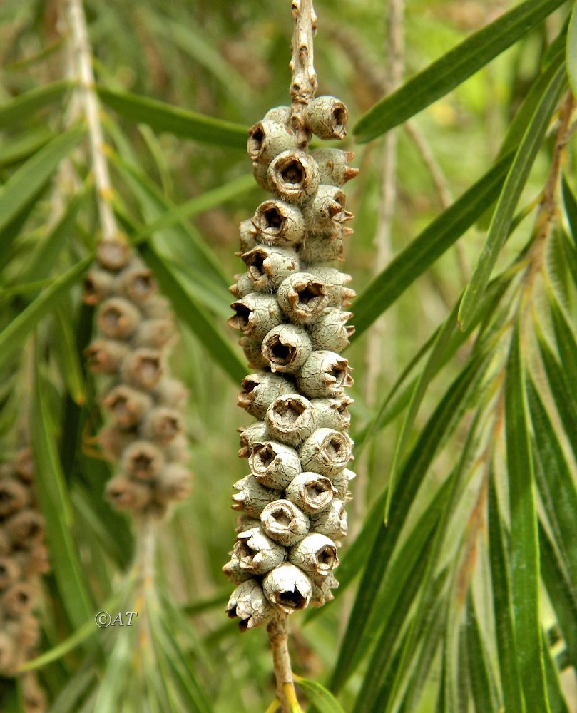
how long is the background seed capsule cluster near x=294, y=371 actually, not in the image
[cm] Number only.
6.0
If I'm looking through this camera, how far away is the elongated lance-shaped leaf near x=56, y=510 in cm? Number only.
21.0
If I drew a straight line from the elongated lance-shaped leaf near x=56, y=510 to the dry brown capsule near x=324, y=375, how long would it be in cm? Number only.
7.7
